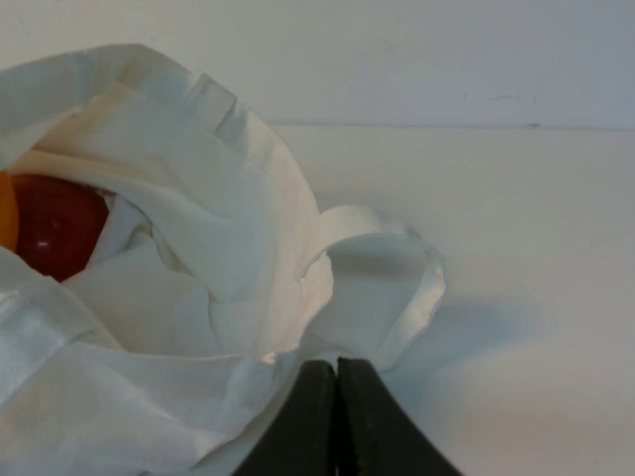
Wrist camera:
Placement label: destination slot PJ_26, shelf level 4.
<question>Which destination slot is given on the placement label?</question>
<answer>PJ_26</answer>
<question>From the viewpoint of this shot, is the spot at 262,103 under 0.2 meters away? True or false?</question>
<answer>False</answer>
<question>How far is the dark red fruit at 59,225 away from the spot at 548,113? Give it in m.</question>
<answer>About 0.447 meters</answer>
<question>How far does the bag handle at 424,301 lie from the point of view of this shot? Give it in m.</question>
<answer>About 0.353 meters</answer>
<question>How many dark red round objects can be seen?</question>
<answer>One</answer>
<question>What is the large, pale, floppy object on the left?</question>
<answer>A fabric bag</answer>
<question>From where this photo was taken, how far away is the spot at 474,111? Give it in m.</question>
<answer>About 0.564 meters</answer>
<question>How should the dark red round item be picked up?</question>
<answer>Grip it gently around its sides so it doesn't get bruised.</answer>
